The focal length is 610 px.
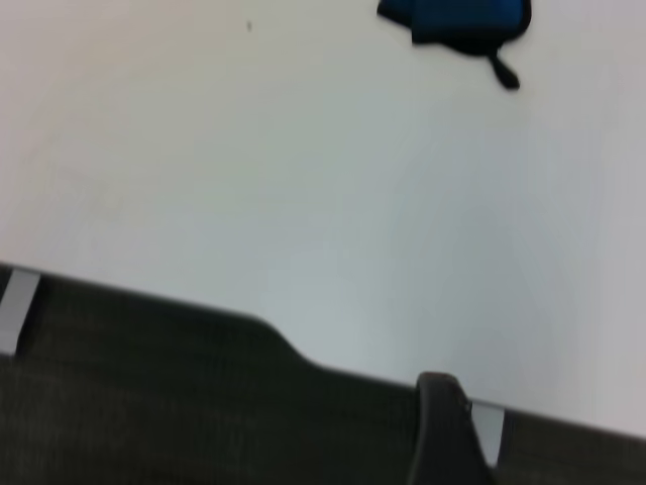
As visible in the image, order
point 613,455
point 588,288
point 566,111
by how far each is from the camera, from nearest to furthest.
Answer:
point 588,288, point 566,111, point 613,455

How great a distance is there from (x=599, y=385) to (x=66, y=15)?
21.26 inches

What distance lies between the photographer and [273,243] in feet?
1.58

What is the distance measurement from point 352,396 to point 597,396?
0.76 meters

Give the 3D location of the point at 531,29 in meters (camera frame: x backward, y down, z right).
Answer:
(-0.531, -0.187, 0.183)

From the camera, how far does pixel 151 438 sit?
1.15 metres

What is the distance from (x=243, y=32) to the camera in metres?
0.55

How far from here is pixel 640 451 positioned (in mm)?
1119

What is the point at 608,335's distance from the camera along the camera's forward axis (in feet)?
1.45

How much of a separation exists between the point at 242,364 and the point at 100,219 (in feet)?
2.39

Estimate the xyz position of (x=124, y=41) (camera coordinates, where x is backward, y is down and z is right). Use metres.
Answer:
(-0.551, -0.183, -0.172)

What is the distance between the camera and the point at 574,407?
42.6cm

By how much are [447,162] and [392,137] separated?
0.162ft

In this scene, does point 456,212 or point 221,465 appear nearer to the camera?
point 456,212

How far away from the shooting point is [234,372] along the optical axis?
1.18 metres

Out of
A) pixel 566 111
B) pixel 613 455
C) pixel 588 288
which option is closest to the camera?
pixel 588 288

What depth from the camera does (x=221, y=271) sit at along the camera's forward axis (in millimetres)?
476

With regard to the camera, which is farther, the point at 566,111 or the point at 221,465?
the point at 221,465

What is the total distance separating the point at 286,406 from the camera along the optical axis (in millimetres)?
1152

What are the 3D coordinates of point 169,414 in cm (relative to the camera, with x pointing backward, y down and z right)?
(-115.9, 31.4, -27.8)

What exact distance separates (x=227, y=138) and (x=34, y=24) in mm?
219

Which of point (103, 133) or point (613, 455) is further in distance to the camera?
point (613, 455)

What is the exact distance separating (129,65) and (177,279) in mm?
205
